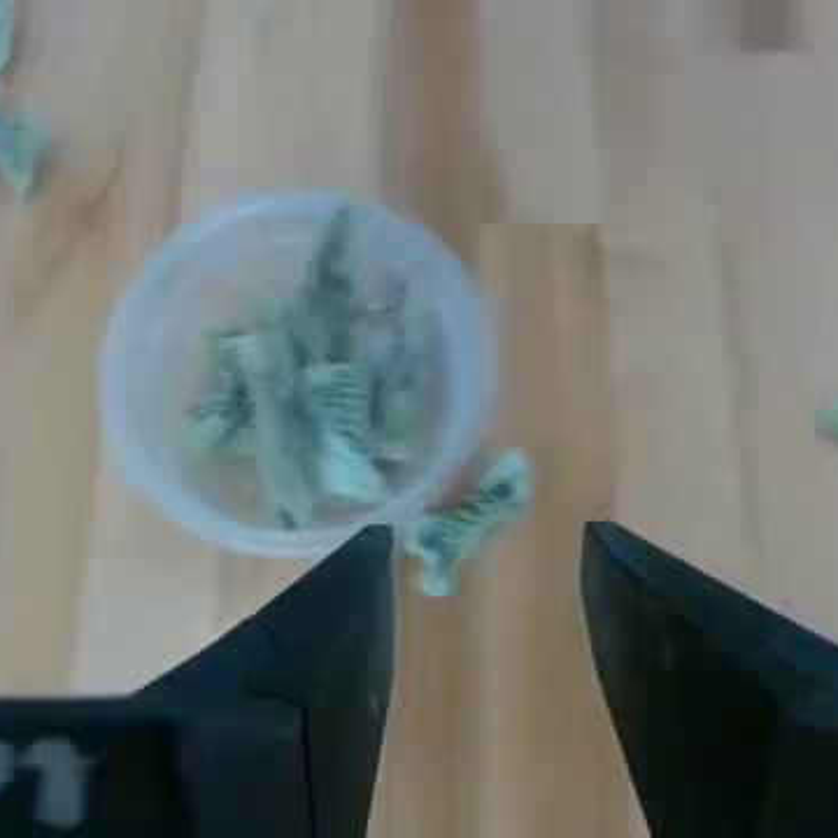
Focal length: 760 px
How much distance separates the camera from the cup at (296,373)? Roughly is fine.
approximately 9 inches
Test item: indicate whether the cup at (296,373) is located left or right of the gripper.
left
